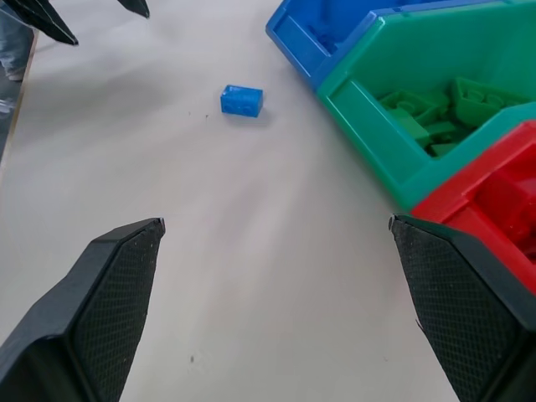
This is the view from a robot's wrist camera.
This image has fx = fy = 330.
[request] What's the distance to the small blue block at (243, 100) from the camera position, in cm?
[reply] About 26.2 cm
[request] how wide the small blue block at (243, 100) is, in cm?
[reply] About 2.1 cm
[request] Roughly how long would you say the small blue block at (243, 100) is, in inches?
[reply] About 1.3 in
